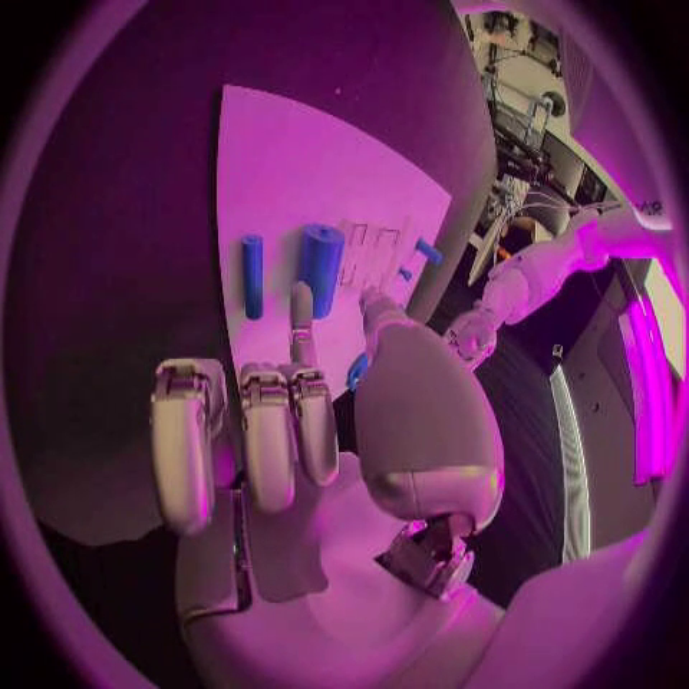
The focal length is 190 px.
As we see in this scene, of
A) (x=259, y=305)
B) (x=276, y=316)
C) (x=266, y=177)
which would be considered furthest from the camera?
(x=276, y=316)

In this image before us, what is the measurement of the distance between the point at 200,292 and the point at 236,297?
2.8 centimetres

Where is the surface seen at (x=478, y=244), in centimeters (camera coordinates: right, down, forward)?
(110.2, -63.1, 122.6)

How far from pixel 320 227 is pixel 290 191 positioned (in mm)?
36

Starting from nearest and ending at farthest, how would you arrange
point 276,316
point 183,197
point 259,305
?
point 183,197 → point 259,305 → point 276,316

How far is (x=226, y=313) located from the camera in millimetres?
133

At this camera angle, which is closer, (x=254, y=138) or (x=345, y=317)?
(x=254, y=138)

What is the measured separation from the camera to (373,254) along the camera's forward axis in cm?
22.2

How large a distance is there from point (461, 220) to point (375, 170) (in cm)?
41.1

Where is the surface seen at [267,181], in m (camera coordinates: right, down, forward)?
(-0.047, -0.084, 0.103)

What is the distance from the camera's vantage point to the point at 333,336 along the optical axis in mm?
264

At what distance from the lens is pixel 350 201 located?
0.16 m

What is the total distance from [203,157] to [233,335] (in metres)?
0.11

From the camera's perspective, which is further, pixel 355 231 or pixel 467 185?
pixel 467 185

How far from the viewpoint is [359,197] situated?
16.3 cm

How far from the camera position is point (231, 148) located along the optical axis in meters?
0.08

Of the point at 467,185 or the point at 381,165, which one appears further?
the point at 467,185

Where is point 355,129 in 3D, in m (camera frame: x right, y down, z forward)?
(0.012, -0.138, 0.119)

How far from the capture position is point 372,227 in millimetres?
198

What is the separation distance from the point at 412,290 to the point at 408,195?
224mm

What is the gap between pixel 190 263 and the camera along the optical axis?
9.5cm

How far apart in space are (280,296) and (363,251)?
10.0 cm

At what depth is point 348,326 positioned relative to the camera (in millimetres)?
280
